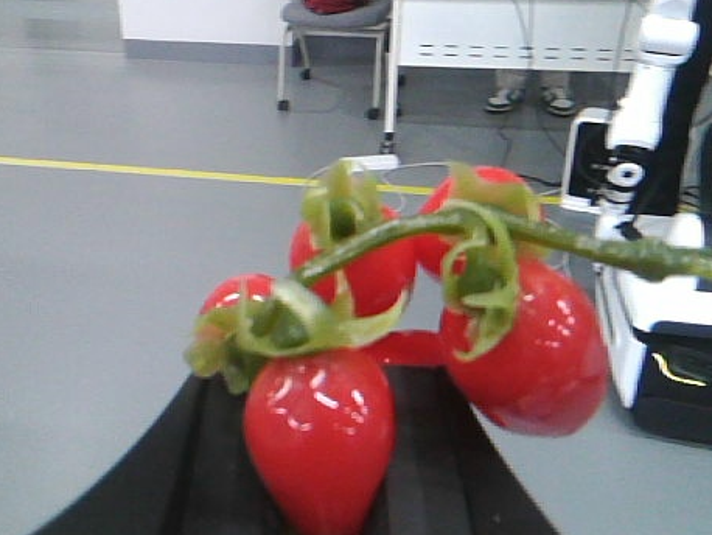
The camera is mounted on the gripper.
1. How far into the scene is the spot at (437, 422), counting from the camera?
0.10 m.
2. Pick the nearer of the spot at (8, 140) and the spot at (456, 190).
The spot at (456, 190).
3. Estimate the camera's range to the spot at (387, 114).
3.05 m.
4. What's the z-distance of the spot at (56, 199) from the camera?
2.74 m.
